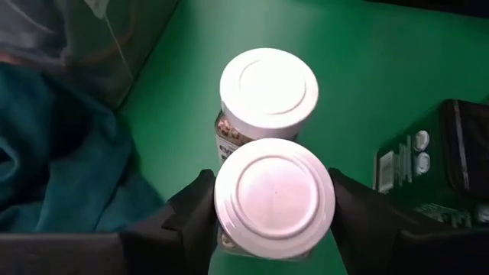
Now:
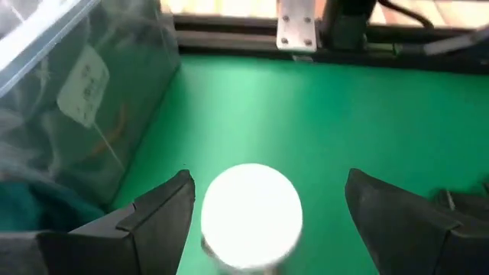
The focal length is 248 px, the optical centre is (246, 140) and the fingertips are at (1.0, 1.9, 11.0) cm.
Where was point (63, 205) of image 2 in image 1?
[74, 101]
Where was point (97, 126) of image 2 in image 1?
[108, 21]
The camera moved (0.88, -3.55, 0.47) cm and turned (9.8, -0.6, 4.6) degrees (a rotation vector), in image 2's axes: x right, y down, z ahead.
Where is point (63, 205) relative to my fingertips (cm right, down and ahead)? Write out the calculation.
Match in image 1: (74, 101)
Lens distortion: small
With the camera's turn undone = (74, 101) rotated by (-9.8, 0.6, -4.6) degrees = (78, 157)
Shift in y = 157 - 205 = -48 px
Pixels from centre = 157 - 140 = 17 px
Depth = (focal length × move down - pixels from centre × move ahead) / shift = (248 × (-3.55) - 17 × 0.47) / (-48) = (-880.4 - 7.99) / (-48) = -888.39 / (-48) = 18.5 cm
Right of the camera ≈ -13.8 cm
Down from the camera ≈ 5.0 cm
Offset = (right, down, depth) - fingertips = (-13.8, 5.0, 18.5) - (1.0, 1.9, 11.0) = (-14.8, 3.1, 7.5) cm
Between the fingers? no
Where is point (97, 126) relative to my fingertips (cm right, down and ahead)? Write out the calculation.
Match in image 1: (108, 21)
Lens distortion: small
With the camera's turn undone = (108, 21) rotated by (-9.8, 0.6, -4.6) degrees = (113, 80)
Shift in y = 80 - 126 = -46 px
Pixels from centre = 80 - 140 = -60 px
Depth = (focal length × move down - pixels from centre × move ahead) / shift = (248 × (-3.55) - (-60) × 0.47) / (-46) = (-880.4 - (-28.2)) / (-46) = -852.2 / (-46) = 18.5 cm
Right of the camera = (x - centre x) × depth / focal length = (97 - 246) × 18.5 / 248 = -11.1 cm
Down from the camera = (y - centre y) × depth / focal length = (126 - 140) × 18.5 / 248 = -1.0 cm
Offset = (right, down, depth) - fingertips = (-11.1, -1.0, 18.5) - (1.0, 1.9, 11.0) = (-12.1, -2.9, 7.5) cm
Between the fingers? no
